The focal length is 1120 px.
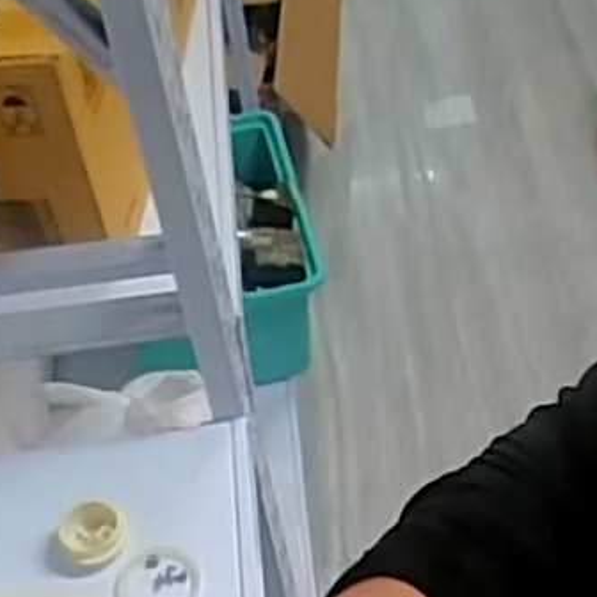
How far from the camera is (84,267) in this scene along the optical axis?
2.709ft

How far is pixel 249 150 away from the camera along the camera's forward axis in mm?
2230

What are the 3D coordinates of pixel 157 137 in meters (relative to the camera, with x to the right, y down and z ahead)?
(-0.083, -0.093, 0.687)

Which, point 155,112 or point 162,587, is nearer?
point 155,112

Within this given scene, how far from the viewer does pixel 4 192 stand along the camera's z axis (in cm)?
90.7

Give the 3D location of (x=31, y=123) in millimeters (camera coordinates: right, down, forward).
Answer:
(-196, -126, 860)

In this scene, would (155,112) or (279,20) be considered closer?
(155,112)

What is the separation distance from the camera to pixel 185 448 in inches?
34.43

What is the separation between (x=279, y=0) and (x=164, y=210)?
2.202 m

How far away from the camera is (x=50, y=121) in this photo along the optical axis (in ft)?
2.833

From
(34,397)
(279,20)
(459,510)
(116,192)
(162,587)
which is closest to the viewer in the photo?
(459,510)

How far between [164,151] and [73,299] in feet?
0.553

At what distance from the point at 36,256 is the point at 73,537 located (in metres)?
0.206

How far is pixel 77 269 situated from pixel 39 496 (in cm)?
19.3

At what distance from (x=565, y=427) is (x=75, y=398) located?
1.299 m

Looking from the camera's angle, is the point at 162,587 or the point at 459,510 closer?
the point at 459,510

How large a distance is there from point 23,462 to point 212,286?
21.1 centimetres

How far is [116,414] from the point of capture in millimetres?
1685

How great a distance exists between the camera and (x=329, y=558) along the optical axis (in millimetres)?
1865

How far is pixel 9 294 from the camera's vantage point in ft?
2.702

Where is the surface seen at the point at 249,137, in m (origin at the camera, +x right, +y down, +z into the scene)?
(-0.093, -0.306, 2.242)

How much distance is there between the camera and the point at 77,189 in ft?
2.980

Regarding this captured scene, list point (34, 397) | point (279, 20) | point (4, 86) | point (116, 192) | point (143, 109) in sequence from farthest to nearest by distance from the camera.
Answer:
point (279, 20), point (34, 397), point (116, 192), point (4, 86), point (143, 109)
